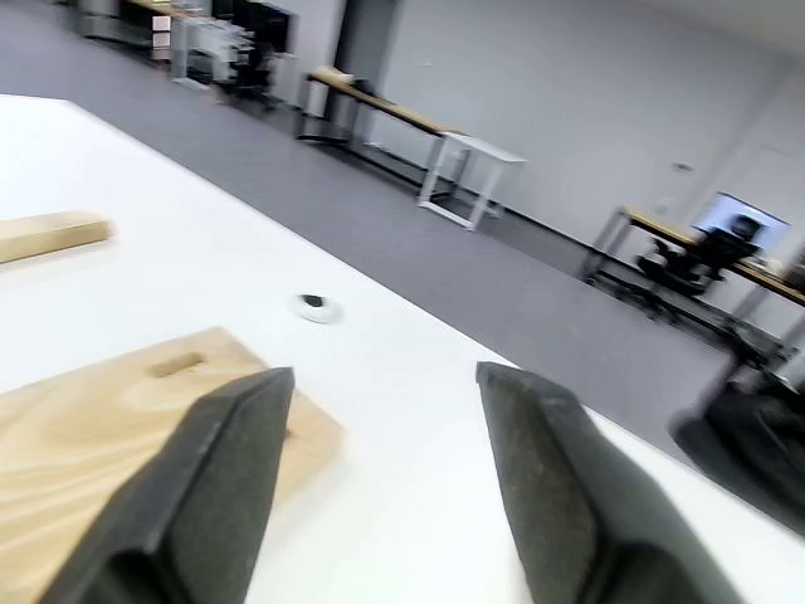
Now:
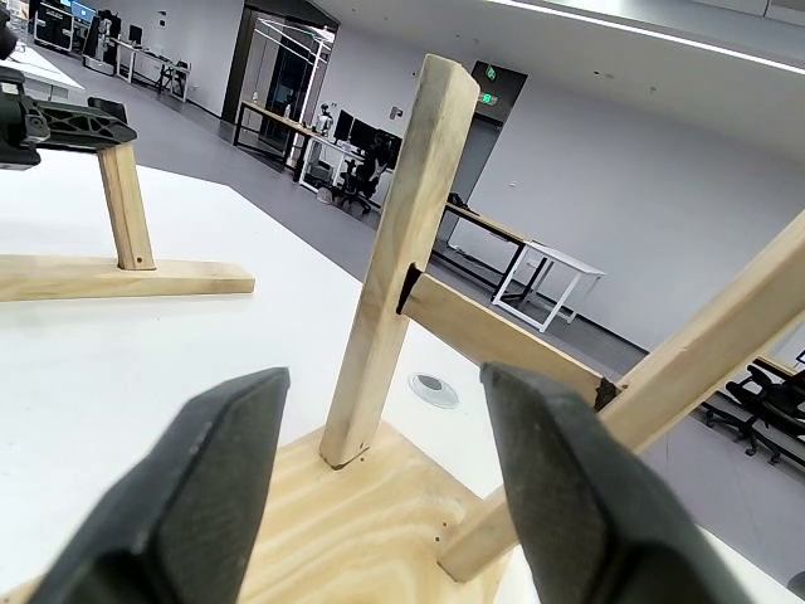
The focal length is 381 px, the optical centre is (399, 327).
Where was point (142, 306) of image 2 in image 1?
out of view
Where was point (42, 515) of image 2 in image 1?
out of view
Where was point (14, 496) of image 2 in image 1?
out of view
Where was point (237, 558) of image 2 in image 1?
on the gripper
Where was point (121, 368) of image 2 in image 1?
out of view
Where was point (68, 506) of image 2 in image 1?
out of view
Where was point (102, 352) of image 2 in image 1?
out of view
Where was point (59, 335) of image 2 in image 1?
out of view
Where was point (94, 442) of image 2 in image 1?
out of view
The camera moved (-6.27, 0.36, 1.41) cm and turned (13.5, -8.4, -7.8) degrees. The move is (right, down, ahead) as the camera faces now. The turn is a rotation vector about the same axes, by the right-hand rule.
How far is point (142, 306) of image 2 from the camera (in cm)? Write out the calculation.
In image 1: out of view, so can't triangulate
Depth by eye ≈ 31.3 cm
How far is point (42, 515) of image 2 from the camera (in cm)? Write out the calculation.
In image 1: out of view, so can't triangulate
Depth by eye ≈ 16.4 cm
